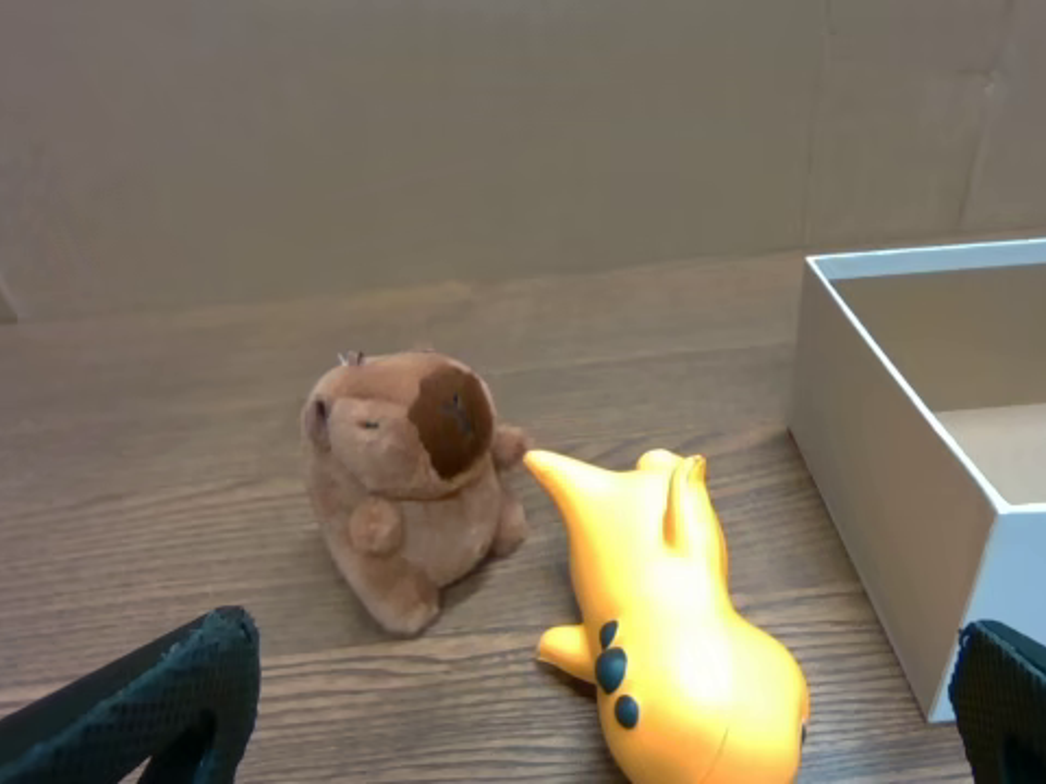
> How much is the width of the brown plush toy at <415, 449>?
The width across the brown plush toy at <415, 449> works out to 8.2 cm.
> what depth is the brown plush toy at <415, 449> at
From the viewpoint of this photo, the brown plush toy at <415, 449> is 25.8 cm away.
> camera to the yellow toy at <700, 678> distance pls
From the viewpoint of this photo, the yellow toy at <700, 678> is 20.1 cm away.
